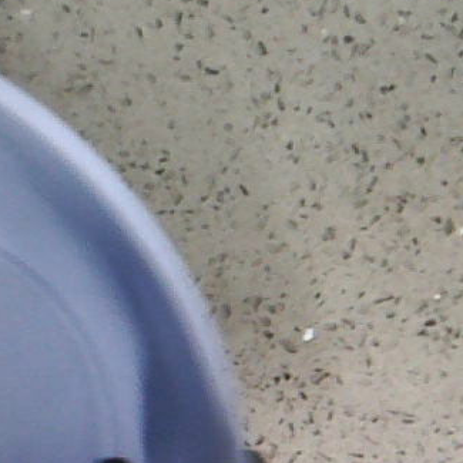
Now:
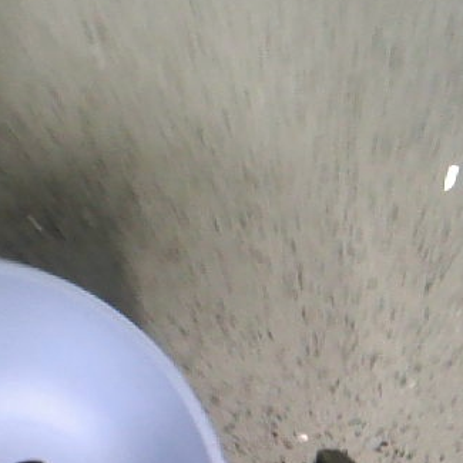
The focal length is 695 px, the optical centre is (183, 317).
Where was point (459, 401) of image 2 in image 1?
out of view
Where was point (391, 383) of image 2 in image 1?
[429, 234]
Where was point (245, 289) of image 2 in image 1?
[195, 123]
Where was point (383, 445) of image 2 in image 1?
[428, 325]
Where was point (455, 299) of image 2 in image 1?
out of view
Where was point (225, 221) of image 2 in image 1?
[149, 18]
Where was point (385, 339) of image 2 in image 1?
[414, 169]
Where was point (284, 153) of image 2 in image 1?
out of view
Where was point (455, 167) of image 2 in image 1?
out of view
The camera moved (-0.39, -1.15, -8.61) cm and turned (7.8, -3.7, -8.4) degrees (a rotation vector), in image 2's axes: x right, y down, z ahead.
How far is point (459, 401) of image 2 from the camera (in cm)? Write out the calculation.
In image 1: out of view, so can't triangulate
Depth by eye ~ 24.9 cm
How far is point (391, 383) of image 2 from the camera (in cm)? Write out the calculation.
In image 1: (429, 234)
Lens distortion: small
Without the rotation = (429, 234) rotated by (-7.8, 3.7, 8.4) degrees = (483, 369)
Shift in x = 483 - 391 = 92 px
Pixels from centre = 483 - 183 = 300 px
Depth = (focal length * move right - pixels from centre * move ahead) / shift = (695 * (-0.39) - 300 * (-8.61)) / 92 = (-271.05 - (-2583)) / 92 = 2311.95 / 92 = 25.1 cm
